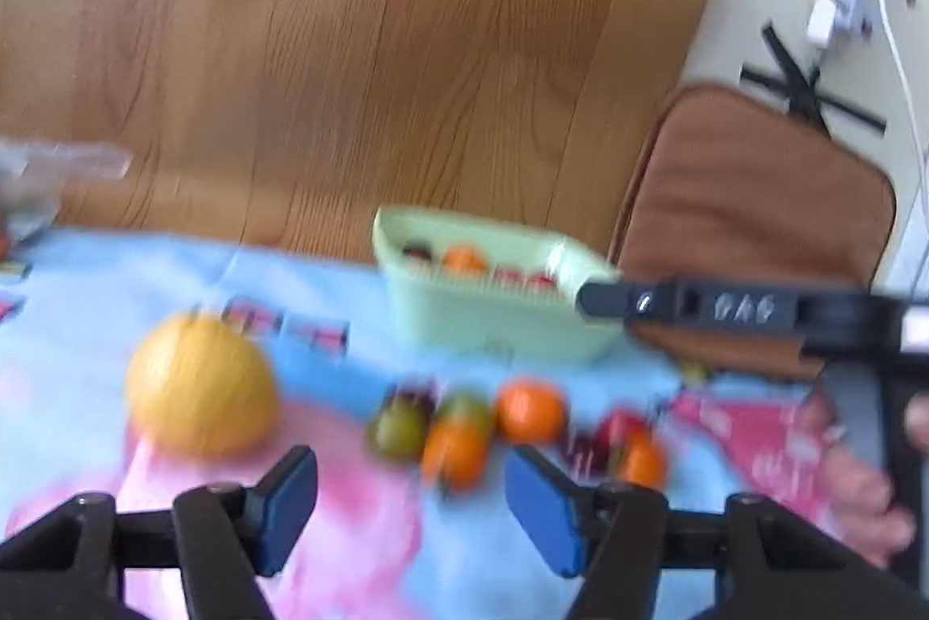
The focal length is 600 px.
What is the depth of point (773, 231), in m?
0.531
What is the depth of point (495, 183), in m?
0.514
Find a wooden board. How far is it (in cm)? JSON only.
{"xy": [286, 10], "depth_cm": 42.0}
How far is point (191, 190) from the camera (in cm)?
48.3
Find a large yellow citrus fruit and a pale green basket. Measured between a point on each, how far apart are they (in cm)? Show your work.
Large yellow citrus fruit: at (202, 386), depth ~ 20.9 cm
Pale green basket: at (486, 322), depth ~ 34.9 cm
Difference in the image plane ~ 12.1 cm
Depth difference = 34.9 - 20.9 = 14.0 cm
Distance = sqrt(difference in the image plane**2 + depth difference**2) = sqrt(12.1**2 + 14.0**2) = 18.5 cm
